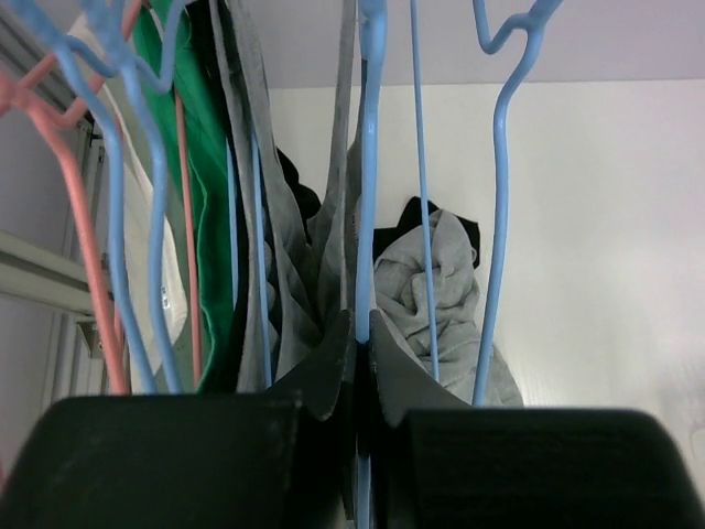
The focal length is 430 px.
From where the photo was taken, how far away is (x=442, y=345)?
0.434 m

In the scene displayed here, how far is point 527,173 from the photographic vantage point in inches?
22.75

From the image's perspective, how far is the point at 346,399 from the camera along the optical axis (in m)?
0.079

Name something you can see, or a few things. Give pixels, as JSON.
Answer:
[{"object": "blue wire hanger", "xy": [370, 132]}]

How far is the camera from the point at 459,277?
17.94 inches

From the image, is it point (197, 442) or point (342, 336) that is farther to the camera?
point (342, 336)

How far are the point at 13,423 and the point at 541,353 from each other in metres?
0.597

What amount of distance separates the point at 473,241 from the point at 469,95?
0.223 meters

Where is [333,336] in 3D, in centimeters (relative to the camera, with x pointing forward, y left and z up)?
(11.6, 0.7, -1.9)

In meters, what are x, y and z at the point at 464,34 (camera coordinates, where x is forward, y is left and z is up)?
(0.527, -0.131, 0.284)

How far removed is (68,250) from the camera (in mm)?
547

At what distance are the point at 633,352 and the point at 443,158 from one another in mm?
338

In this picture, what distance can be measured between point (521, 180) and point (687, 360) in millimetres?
298

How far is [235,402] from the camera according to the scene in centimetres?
3.5

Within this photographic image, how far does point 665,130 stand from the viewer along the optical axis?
1.971 ft

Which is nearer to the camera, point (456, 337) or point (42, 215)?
point (456, 337)

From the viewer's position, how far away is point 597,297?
53.4cm

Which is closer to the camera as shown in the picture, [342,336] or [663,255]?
[342,336]
